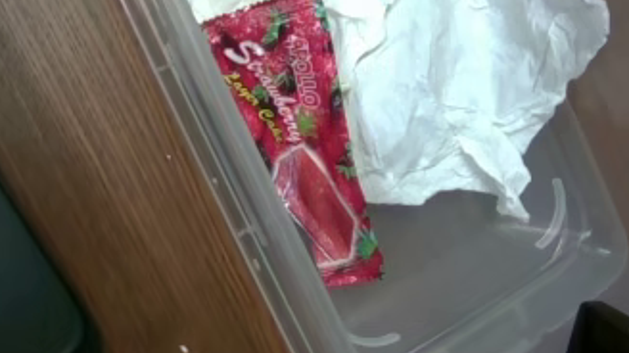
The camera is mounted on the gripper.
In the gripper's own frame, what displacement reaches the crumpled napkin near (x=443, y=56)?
8.4 cm to the right, 3.6 cm down, 21.6 cm forward
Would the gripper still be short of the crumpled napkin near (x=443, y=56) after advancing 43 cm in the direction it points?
No
